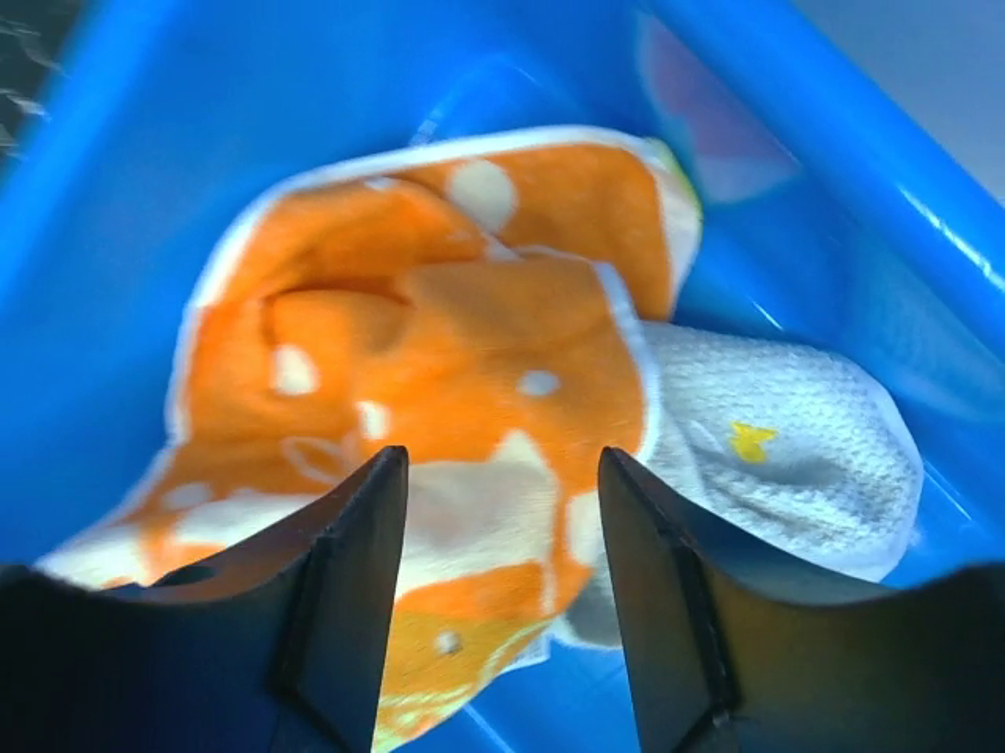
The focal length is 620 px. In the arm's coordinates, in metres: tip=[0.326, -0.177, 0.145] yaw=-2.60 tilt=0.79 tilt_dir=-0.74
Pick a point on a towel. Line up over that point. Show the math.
Towel: pixel (445, 298)
Going straight down, the gripper lands at: (544, 428)
Error right in the image ≈ -0.035 m
Error up in the image ≈ 0.041 m
Image right, in the arm's axes = (cos(yaw), sin(yaw)) = (cos(-2.60), sin(-2.60)) = (-0.857, -0.516)
Image up, in the arm's axes = (-sin(yaw), cos(yaw)) = (0.516, -0.857)
Move = error right × image right + error up × image up = -0.035 × (-0.857, -0.516) + 0.041 × (0.516, -0.857) = (0.051, -0.017) m
New position = tip + move = (0.326, -0.177) + (0.051, -0.017) = (0.377, -0.194) m
Length of the move = √(0.051² + (-0.017)²) = 0.054 m
Lined up before moving (within 0.02 m)? 0.054 ≥ 0.02, so no
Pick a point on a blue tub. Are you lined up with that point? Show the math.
Blue tub: pixel (853, 243)
Going straight down, the gripper lands at: (544, 428)
Error right in the image ≈ 0.086 m
Error up in the image ≈ 0.054 m
Image right, in the arm's axes = (cos(yaw), sin(yaw)) = (cos(-2.60), sin(-2.60)) = (-0.857, -0.516)
Image up, in the arm's axes = (-sin(yaw), cos(yaw)) = (0.516, -0.857)
Move = error right × image right + error up × image up = 0.086 × (-0.857, -0.516) + 0.054 × (0.516, -0.857) = (-0.046, -0.091) m
New position = tip + move = (0.326, -0.177) + (-0.046, -0.091) = (0.280, -0.268) m
Length of the move = √((-0.046)² + (-0.091)²) = 0.102 m
Lined up (within 0.02 m)? 0.102 ≥ 0.02, so no
